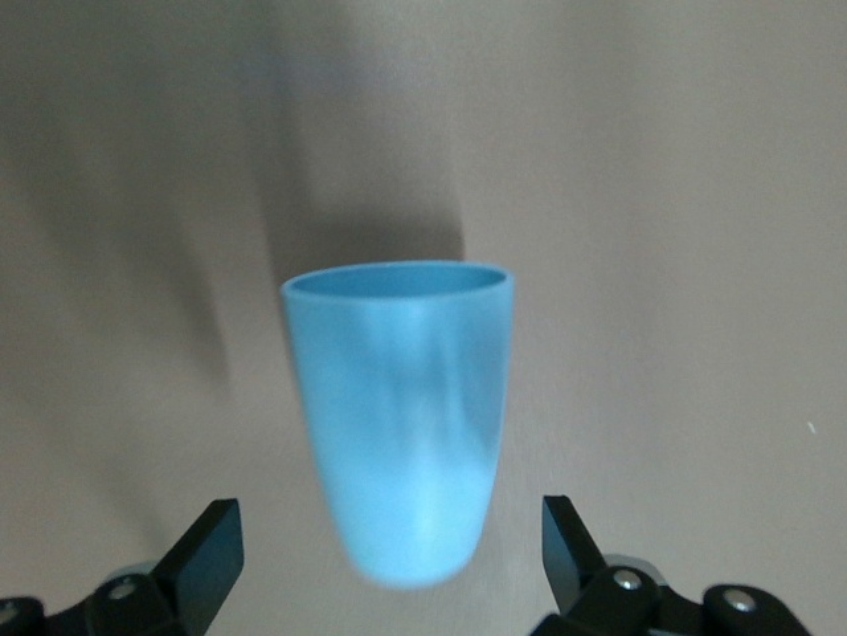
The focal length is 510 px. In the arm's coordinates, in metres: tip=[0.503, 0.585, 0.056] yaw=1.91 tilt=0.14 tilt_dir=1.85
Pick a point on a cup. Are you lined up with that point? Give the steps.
Cup: pixel (401, 343)
Where the gripper would land: (391, 497)
Offset right in the image ≈ 0.005 m
Offset up in the image ≈ 0.052 m
Image right, in the arm's axes = (cos(yaw), sin(yaw)) = (cos(1.91), sin(1.91)) = (-0.333, 0.943)
Image up, in the arm's axes = (-sin(yaw), cos(yaw)) = (-0.943, -0.333)
Move = offset right × image right + offset up × image up = 0.005 × (-0.333, 0.943) + 0.052 × (-0.943, -0.333) = (-0.051, -0.013) m
New position = tip + move = (0.503, 0.585) + (-0.051, -0.013) = (0.452, 0.572) m
Length of the move = √((-0.051)² + (-0.013)²) = 0.053 m
Lined up (within 0.02 m)? 0.053 ≥ 0.02, so no
